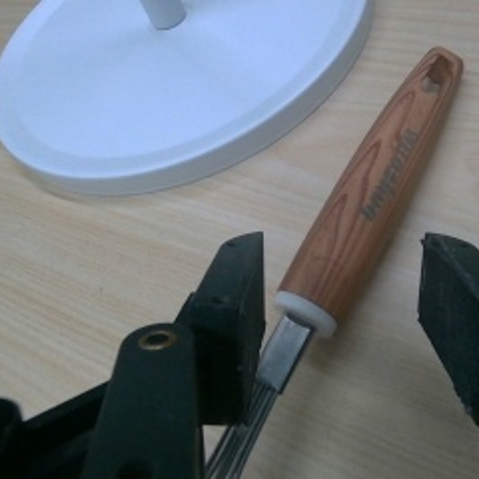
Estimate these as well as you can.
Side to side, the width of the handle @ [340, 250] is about 2.2 centimeters.
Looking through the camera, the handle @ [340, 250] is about 12.8 centimeters away.
